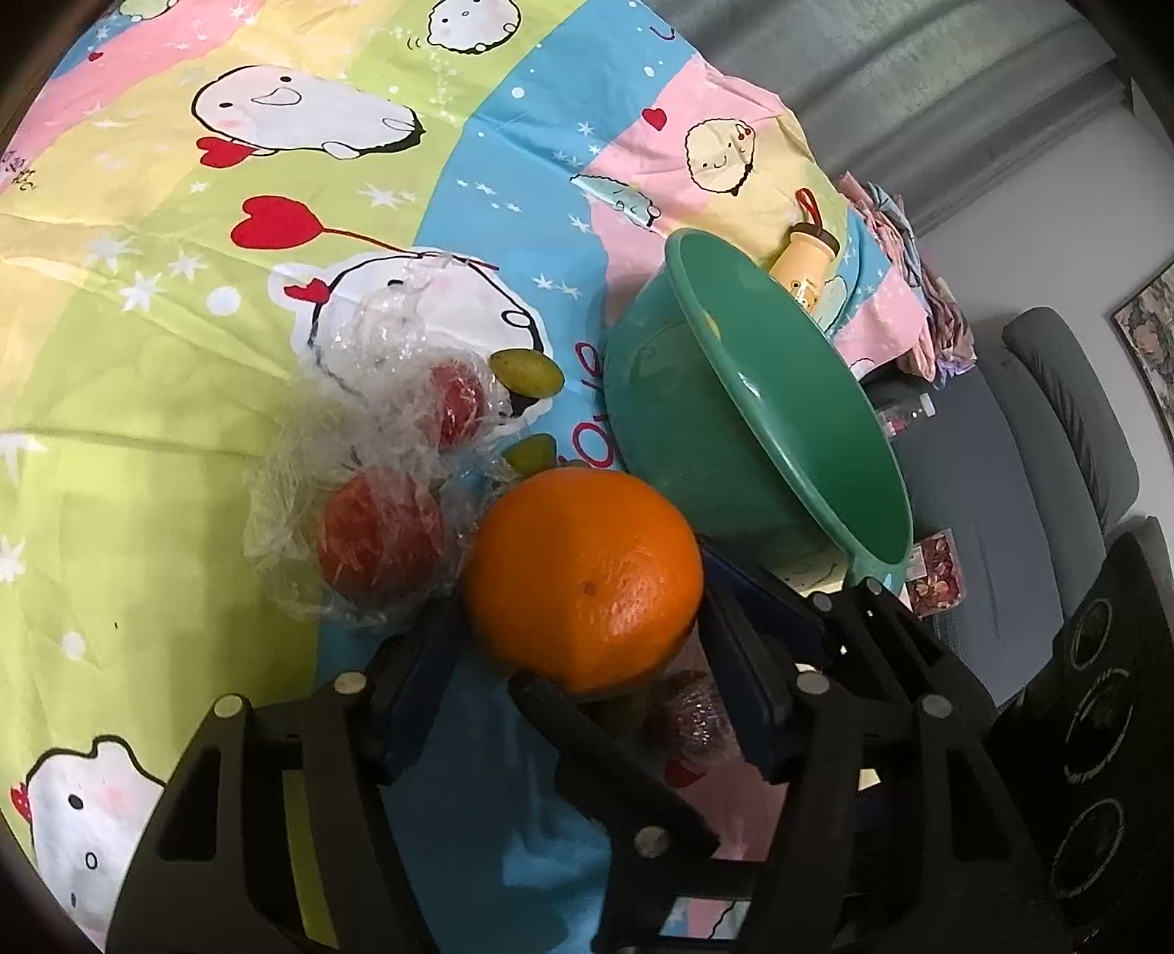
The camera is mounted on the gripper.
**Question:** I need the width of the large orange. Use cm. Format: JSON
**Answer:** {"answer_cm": 5.8}

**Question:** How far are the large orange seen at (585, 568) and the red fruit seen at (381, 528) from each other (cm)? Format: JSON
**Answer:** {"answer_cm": 4.8}

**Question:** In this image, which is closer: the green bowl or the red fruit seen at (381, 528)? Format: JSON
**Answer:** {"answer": "red fruit"}

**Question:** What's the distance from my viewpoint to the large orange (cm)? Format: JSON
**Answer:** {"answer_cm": 9.9}

